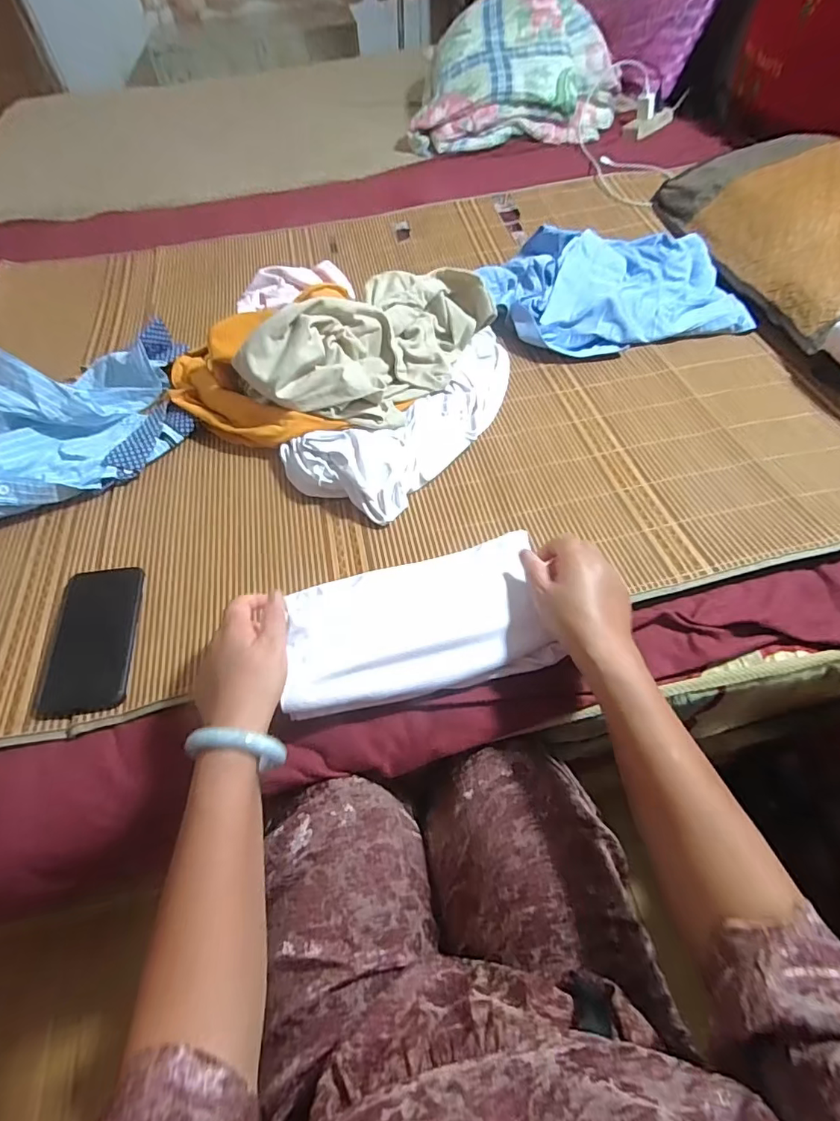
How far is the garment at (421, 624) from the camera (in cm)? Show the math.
Opposite edges: (280, 705), (548, 631)
Physical size: about 27.6 cm
Size in the image = sqrt((548 - 280)^2 + (705 - 631)^2) = 278 px
Focal length: about 510 px
Distance = focal length * physical size / size in the image = 510 * 27.6 / 278 = 50.6 cm
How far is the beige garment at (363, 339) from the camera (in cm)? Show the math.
Opposite edges: (247, 393), (495, 307)
Physical size: about 36.9 cm
Size in the image = sqrt((495 - 247)^2 + (393 - 307)^2) = 262 px
Distance = focal length * physical size / size in the image = 510 * 36.9 / 262 = 71.8 cm
